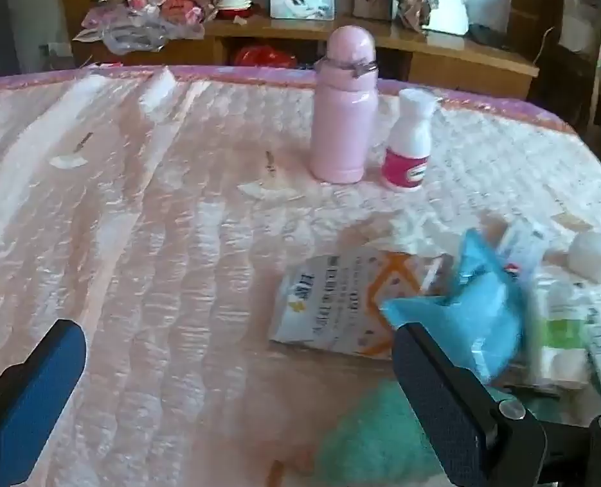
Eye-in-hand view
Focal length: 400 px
The depth of the point at (322, 25) is one thousand three hundred eleven millimetres.
Of the point at (302, 206) and the point at (162, 391), nearest the camera position is the point at (162, 391).
The z-distance from the camera to the point at (40, 36) is one thousand four hundred eighty millimetres.
The point at (336, 406) appears at a camera distance of two hundred thirty-three millimetres.
Between the point at (378, 259) and the point at (406, 49), the one that comes first in depth is the point at (378, 259).
The straight-line distance between the point at (322, 25) and the point at (40, 36) is one thousand four hundred twenty-four millimetres.
The distance separating the point at (406, 49) and the point at (378, 259) is roughly one thousand two hundred fifty-seven millimetres.
